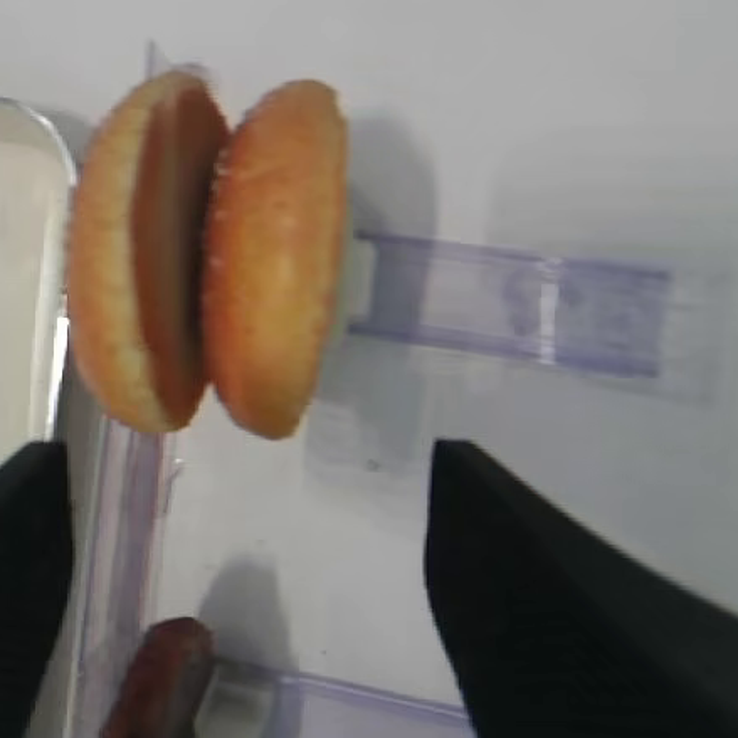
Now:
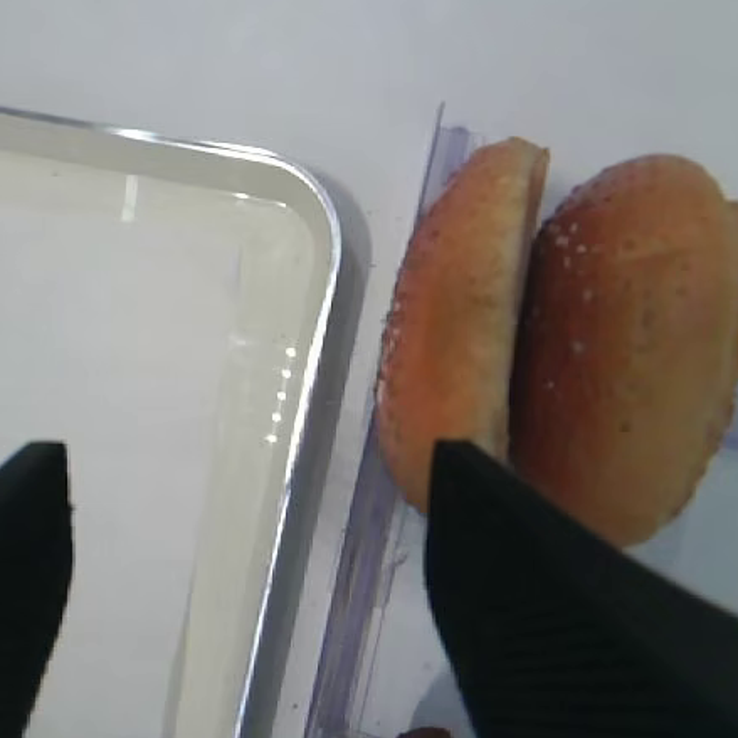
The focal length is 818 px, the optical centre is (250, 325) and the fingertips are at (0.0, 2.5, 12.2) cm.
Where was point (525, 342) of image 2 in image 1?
[197, 261]
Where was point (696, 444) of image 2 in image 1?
[307, 340]
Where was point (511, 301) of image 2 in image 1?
[130, 223]
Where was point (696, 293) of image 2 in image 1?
[293, 205]
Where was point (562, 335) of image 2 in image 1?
[208, 251]
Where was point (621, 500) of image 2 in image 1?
[260, 394]
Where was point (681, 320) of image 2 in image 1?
[281, 230]
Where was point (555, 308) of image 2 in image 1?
[208, 226]
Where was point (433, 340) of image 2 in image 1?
[76, 264]
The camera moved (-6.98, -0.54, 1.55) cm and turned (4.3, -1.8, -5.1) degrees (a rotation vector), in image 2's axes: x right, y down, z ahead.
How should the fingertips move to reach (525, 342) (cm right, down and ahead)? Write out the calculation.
Match in image 1: (197, 261)
Lens distortion: small
With the camera's turn undone = (197, 261) rotated by (-4.3, 1.8, 5.1) degrees = (226, 319)
Shift in x = 226 − 525 = -299 px
Pixels from centre = 226 − 250 = -24 px
Depth = (focal length × move right − pixels from centre × move ahead) ÷ shift = (818 × (-6.98) − (-24) × 1.55) ÷ (-299) = (-5709.64 − (-37.2)) ÷ (-299) = -5672.44 ÷ (-299) = 19.0 cm
Right of the camera = (x − centre x) × depth ÷ focal length = (525 − 250) × 19.0 ÷ 818 = 6.4 cm
Down from the camera = (y − centre y) × depth ÷ focal length = (342 − 325) × 19.0 ÷ 818 = 0.4 cm
From the fingertips = (right, down, depth) − fingertips = (6.4, 0.4, 19.0) − (0.0, 2.5, 12.2) = (6.4, -2.1, 6.8) cm
Would the fingertips close on that exact spot? no
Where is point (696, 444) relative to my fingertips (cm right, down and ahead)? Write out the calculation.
Match in image 1: (307, 340)
Lens distortion: small
With the camera's turn undone = (307, 340) rotated by (-4.3, 1.8, 5.1) degrees = (329, 408)
Shift in x = 329 − 696 = -367 px
Pixels from centre = 329 − 250 = 79 px
Depth = (focal length × move right − pixels from centre × move ahead) ÷ shift = (818 × (-6.98) − 79 × 1.55) ÷ (-367) = (-5709.64 − 122.45) ÷ (-367) = -5832.09 ÷ (-367) = 15.9 cm
Right of the camera = (x − centre x) × depth ÷ focal length = (696 − 250) × 15.9 ÷ 818 = 8.7 cm
Down from the camera = (y − centre y) × depth ÷ focal length = (444 − 325) × 15.9 ÷ 818 = 2.3 cm
From the fingertips = (right, down, depth) − fingertips = (8.7, 2.3, 15.9) − (0.0, 2.5, 12.2) = (8.7, -0.2, 3.7) cm
Would the fingertips close on that exact spot? no
